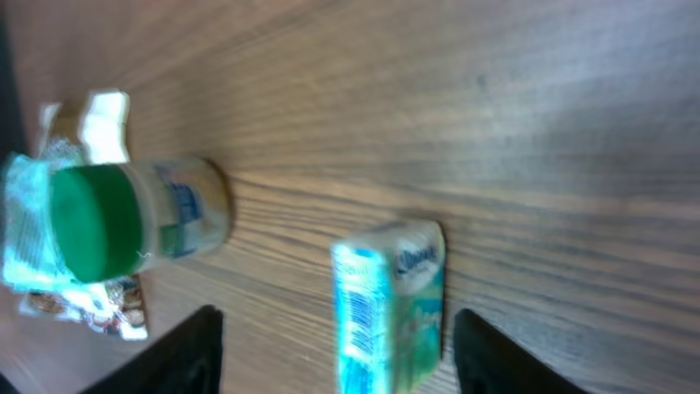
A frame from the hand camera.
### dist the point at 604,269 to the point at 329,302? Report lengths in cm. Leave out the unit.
13.7

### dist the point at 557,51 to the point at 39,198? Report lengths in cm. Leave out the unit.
39.2

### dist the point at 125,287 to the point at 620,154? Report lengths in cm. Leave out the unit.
37.4

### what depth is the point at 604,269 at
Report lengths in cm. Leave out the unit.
13.4

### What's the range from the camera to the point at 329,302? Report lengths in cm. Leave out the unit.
21.0

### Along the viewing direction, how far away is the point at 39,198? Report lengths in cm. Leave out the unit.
30.6

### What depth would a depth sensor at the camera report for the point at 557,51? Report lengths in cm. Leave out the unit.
13.2

